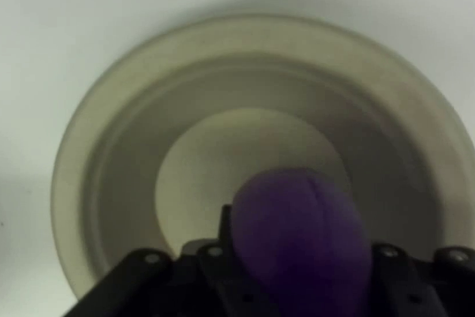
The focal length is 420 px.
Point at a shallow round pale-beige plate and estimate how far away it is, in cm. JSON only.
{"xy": [251, 93], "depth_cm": 16.1}
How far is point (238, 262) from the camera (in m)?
0.122
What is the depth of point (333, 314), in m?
0.108
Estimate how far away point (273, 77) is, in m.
0.151
